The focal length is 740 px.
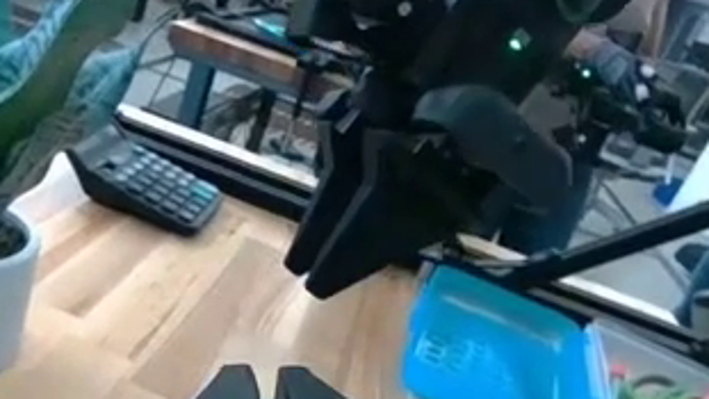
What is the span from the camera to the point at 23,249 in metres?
0.385

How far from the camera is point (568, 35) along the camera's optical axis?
1.100 feet

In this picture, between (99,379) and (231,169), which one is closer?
(99,379)

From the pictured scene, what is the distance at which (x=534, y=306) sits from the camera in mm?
730

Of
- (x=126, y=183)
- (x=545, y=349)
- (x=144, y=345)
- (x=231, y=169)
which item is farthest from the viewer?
(x=231, y=169)

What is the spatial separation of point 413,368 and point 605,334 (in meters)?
0.250

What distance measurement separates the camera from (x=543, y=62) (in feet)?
1.098

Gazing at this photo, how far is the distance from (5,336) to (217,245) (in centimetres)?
29.8

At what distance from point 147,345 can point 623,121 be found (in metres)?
0.304

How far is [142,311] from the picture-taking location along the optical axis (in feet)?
1.656

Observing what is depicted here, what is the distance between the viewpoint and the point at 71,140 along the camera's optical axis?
343 millimetres

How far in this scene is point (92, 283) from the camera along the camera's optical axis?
51.5cm

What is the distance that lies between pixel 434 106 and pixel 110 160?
44.4cm

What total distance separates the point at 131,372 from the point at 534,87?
0.277 m

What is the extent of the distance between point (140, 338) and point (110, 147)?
0.292 metres

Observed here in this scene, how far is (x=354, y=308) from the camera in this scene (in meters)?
0.645

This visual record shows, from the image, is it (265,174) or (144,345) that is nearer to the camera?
(144,345)

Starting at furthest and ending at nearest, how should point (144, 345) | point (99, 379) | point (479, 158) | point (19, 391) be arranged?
1. point (144, 345)
2. point (99, 379)
3. point (19, 391)
4. point (479, 158)

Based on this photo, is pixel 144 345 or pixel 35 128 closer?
pixel 35 128

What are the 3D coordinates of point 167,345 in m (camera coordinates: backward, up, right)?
(-0.479, -0.098, -0.125)

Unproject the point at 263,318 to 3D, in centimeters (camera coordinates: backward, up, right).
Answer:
(-56.7, -9.2, -7.1)

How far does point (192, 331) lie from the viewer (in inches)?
20.01

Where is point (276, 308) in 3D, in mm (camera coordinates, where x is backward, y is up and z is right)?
(-590, -88, -63)
